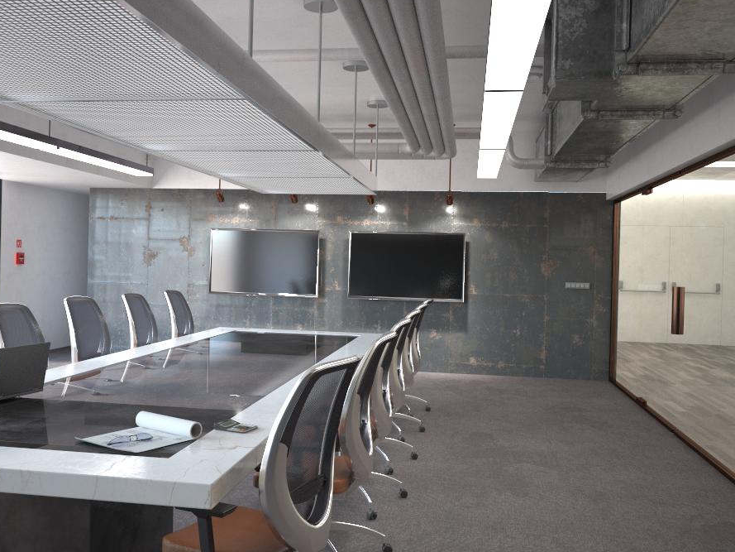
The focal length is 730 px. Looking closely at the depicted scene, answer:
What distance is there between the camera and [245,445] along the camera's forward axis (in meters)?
2.99

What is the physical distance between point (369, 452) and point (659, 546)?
5.63 feet

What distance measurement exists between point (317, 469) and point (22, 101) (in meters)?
2.43

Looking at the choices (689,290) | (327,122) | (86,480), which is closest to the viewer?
(86,480)

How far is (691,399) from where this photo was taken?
21.0ft

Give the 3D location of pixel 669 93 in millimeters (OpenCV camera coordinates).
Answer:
(1988, -1205, 4864)

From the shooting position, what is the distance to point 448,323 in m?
10.3

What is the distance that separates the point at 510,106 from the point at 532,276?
604 cm

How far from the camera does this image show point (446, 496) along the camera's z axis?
15.8 feet

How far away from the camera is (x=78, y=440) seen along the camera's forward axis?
3005 millimetres

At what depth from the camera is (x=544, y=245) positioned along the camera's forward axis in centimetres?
1008

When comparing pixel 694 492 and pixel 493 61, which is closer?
pixel 493 61

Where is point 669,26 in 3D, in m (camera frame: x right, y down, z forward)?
(1.44, -1.19, 3.53)

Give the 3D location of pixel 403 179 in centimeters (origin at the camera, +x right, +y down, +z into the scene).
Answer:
(50, -136, 1034)

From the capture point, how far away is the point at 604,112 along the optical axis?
214 inches

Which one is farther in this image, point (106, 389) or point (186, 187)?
point (186, 187)

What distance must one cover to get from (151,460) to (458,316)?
781 centimetres

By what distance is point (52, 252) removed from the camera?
11.6m

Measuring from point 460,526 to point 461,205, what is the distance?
255 inches

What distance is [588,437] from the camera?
6625 millimetres

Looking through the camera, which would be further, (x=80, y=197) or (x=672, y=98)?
(x=80, y=197)

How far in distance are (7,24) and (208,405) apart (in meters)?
2.06

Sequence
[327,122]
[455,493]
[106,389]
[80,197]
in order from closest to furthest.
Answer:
[106,389], [455,493], [327,122], [80,197]
